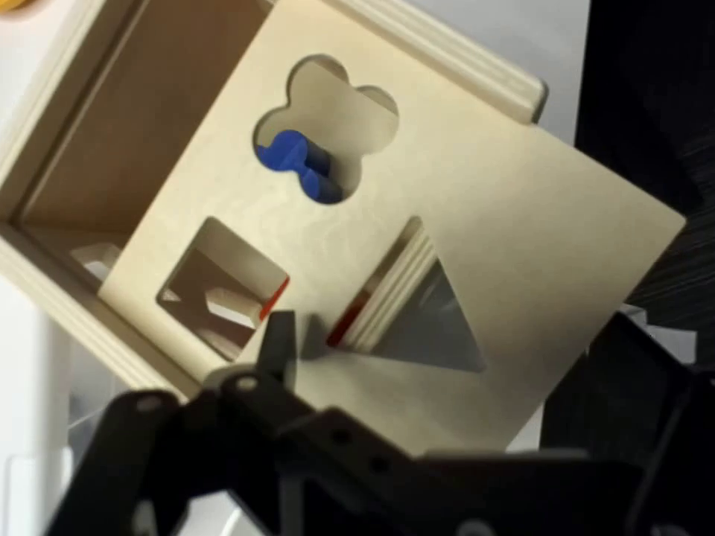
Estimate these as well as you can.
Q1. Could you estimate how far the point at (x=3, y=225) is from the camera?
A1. Roughly 190 millimeters

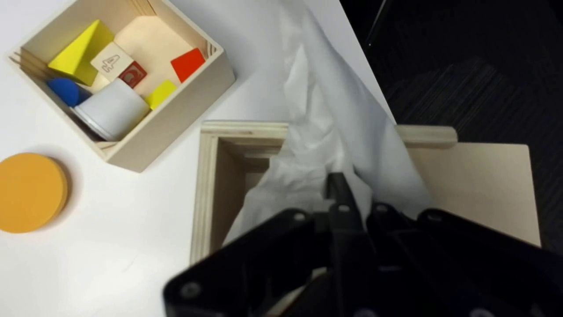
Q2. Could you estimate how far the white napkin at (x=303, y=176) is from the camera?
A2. Roughly 176 millimeters

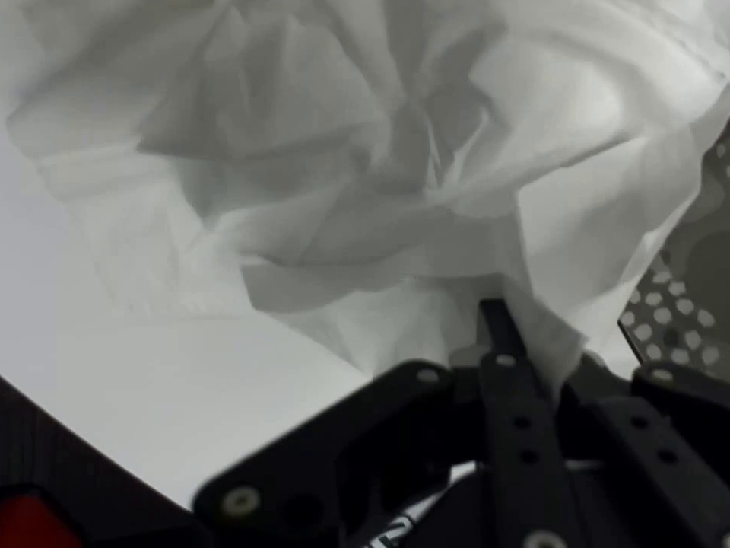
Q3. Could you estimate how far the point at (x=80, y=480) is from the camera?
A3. Roughly 1431 millimeters

